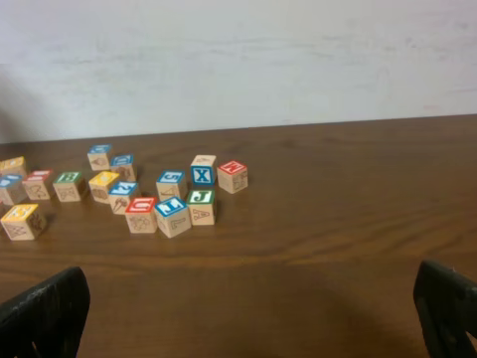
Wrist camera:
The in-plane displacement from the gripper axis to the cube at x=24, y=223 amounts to 250 mm to the left and 124 mm down.
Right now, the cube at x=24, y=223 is 363 mm from the gripper tips.
